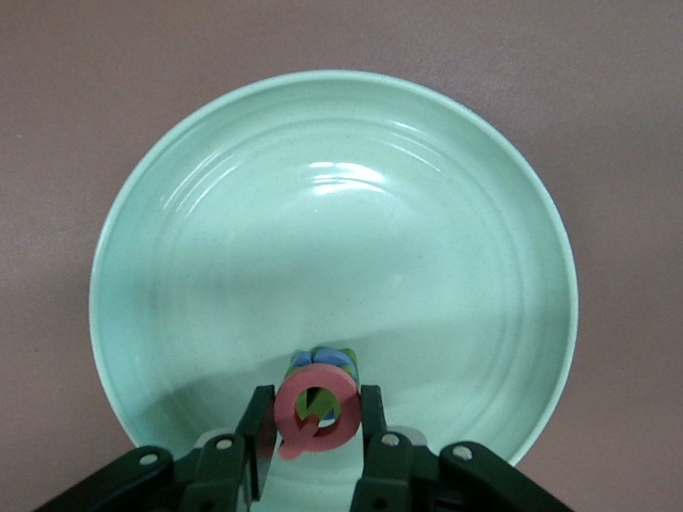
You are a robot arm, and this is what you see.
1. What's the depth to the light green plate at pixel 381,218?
18.1 centimetres
